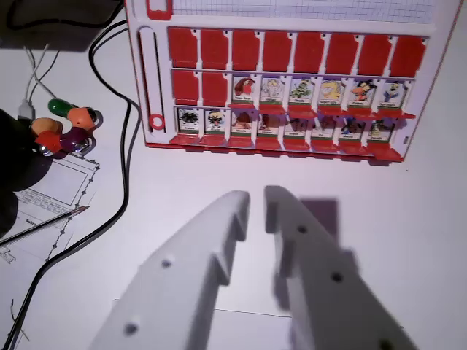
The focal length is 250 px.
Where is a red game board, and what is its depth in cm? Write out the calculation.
Pixel: (139, 73)
Edges: (136, 81), (433, 81)
Span in pixels = 433 − 136 = 297 px
Actual span ≈ 30.6 cm
Distance from the camera = focal length × actual span ÷ span in pixels = 250 × 30.6 ÷ 297 = 25.8 cm
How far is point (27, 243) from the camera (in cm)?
28.9
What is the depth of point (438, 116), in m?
0.315
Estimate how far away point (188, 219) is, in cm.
29.2
